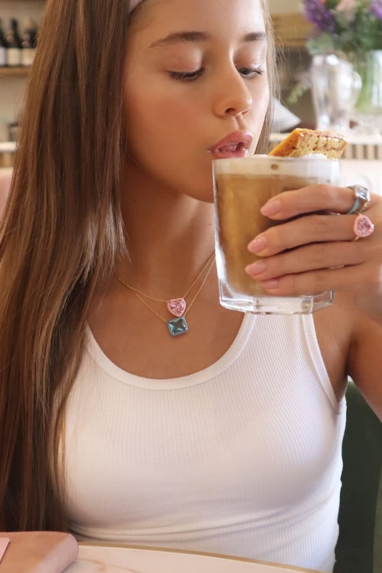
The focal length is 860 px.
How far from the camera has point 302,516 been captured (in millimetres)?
1048

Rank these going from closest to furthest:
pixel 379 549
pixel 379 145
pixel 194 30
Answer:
pixel 194 30
pixel 379 549
pixel 379 145

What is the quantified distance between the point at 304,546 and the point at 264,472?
0.12m

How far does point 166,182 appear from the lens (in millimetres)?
1023

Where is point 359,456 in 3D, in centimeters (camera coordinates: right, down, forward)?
(24, 24, 125)

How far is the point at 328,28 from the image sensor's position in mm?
3542

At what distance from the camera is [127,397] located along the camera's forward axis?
104 cm

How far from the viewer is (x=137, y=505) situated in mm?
1006

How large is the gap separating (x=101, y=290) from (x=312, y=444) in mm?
346

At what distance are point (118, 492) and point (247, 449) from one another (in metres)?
0.16

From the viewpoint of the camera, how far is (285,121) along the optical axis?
154 inches

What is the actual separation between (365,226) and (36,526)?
1.84 feet

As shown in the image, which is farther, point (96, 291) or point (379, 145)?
point (379, 145)

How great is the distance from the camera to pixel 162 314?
1.13 m

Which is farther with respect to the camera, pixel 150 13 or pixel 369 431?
pixel 369 431

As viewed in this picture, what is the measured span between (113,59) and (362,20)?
264cm

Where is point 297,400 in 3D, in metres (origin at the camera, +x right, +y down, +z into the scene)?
(0.13, 0.14, 1.05)

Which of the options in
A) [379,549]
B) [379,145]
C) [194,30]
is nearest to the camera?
[194,30]

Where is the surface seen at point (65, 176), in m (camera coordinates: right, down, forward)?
(-0.17, -0.15, 1.13)

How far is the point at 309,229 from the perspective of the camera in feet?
2.35

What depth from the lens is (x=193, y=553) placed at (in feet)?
2.49

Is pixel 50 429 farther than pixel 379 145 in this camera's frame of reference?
No

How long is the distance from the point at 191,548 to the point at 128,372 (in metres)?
0.22
